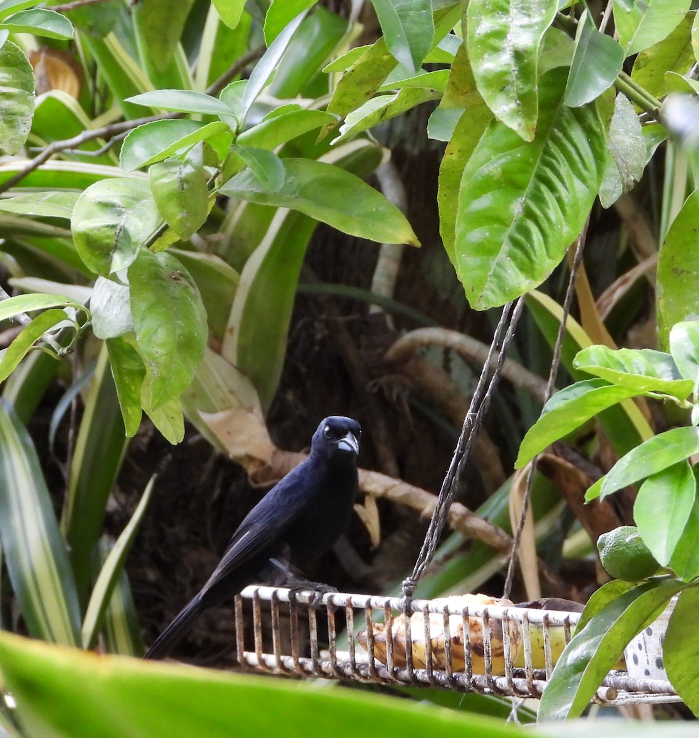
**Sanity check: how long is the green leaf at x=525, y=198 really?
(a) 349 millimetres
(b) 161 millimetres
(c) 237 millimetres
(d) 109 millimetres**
(d) 109 millimetres

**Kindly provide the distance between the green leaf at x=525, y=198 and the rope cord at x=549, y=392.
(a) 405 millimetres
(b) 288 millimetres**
(b) 288 millimetres

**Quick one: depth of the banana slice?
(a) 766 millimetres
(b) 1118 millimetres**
(a) 766 millimetres

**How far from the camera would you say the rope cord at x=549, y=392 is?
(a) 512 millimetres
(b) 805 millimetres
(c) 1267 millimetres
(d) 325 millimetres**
(b) 805 millimetres

